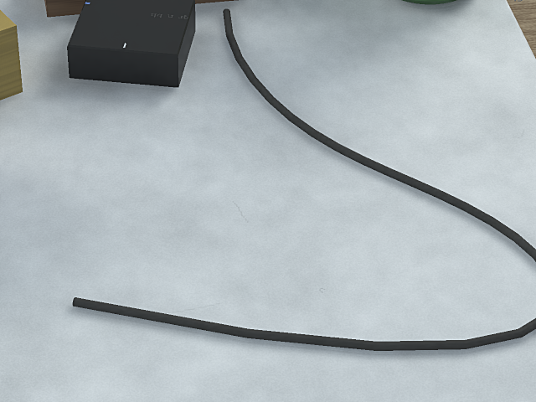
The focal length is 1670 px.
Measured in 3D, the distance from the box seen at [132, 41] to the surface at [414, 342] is 25.3 cm.
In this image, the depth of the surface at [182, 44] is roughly 90.0 cm.
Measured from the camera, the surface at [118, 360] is 74.2 cm away.
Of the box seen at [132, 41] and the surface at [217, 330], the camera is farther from the box seen at [132, 41].
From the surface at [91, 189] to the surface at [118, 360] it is 12.2 cm.
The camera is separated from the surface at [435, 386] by 73.2 cm.
